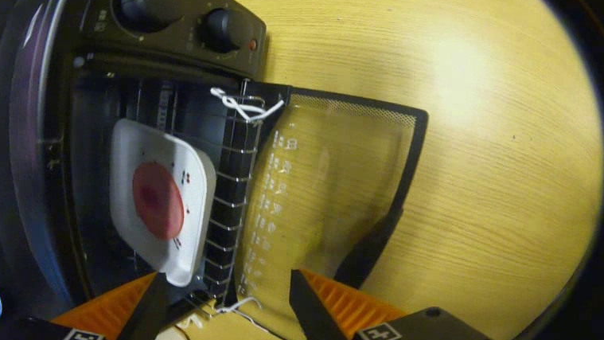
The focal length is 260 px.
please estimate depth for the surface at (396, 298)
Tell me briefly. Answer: The z-distance from the camera to the surface at (396, 298) is 9.1 in.
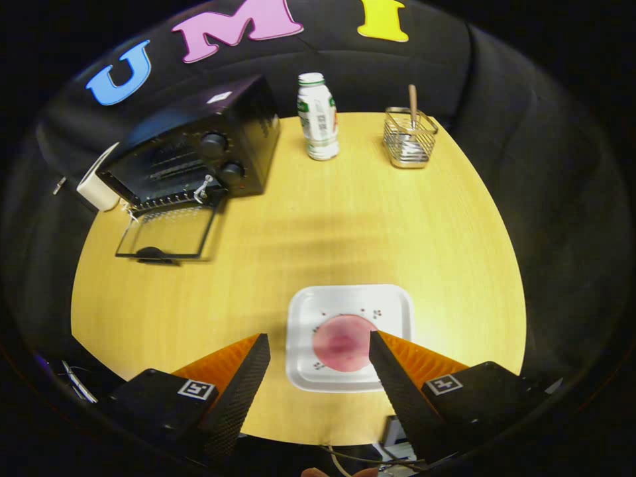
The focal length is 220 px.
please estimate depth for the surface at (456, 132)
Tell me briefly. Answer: The z-distance from the camera to the surface at (456, 132) is 25.7 in.
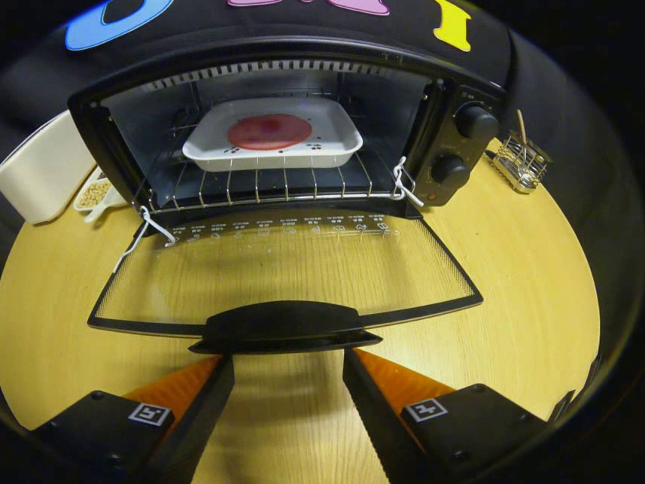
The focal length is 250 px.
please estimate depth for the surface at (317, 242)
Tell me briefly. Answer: The z-distance from the camera to the surface at (317, 242) is 9.6 in.
